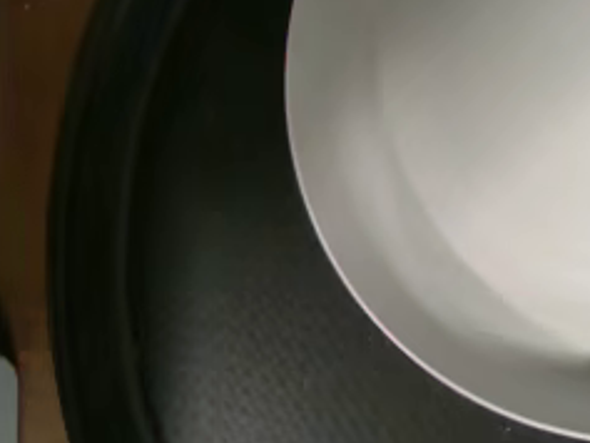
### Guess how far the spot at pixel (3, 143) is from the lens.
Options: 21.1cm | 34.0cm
34.0cm

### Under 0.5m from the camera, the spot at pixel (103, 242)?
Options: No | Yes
Yes

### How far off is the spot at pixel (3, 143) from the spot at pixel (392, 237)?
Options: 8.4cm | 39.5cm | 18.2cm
18.2cm

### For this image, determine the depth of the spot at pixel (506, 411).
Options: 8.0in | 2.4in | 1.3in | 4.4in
8.0in

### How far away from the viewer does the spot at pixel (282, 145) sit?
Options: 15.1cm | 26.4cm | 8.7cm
26.4cm

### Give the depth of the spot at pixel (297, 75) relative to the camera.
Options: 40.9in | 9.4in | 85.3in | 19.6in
9.4in

